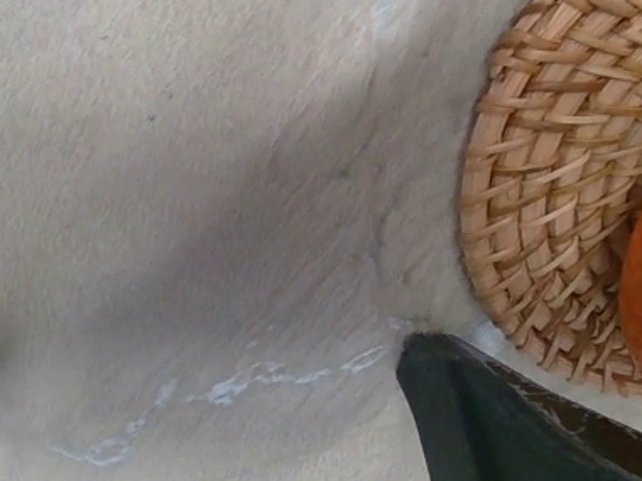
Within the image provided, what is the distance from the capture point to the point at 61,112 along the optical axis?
0.387 ft

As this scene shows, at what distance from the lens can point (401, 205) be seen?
0.439 feet

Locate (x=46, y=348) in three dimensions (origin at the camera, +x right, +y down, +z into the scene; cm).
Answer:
(-5.5, 2.2, 14.1)

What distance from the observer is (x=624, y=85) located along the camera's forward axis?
0.124 metres

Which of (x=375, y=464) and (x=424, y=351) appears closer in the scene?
(x=424, y=351)

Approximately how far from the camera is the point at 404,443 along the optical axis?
0.164 meters

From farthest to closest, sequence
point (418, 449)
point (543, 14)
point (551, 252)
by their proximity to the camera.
1. point (418, 449)
2. point (551, 252)
3. point (543, 14)

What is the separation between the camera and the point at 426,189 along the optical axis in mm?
133

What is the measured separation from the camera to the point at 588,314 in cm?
14.6

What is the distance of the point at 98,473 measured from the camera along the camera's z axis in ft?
0.524

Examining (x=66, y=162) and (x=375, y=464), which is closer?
(x=66, y=162)

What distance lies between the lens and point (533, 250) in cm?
13.8

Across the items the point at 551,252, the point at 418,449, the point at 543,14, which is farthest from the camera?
the point at 418,449

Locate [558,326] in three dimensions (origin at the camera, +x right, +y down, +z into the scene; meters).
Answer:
(0.046, 0.017, 0.148)

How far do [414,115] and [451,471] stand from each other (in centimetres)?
6.2

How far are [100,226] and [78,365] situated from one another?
33mm

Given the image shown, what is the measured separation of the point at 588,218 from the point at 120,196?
0.084 metres

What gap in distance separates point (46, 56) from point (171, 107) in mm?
22

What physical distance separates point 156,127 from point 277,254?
3.3 centimetres

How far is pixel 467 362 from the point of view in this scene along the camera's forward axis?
128 millimetres

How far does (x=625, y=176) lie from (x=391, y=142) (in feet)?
0.137

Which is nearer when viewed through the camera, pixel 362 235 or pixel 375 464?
pixel 362 235

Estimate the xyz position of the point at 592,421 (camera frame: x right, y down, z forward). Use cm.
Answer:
(3.6, 2.4, 10.2)
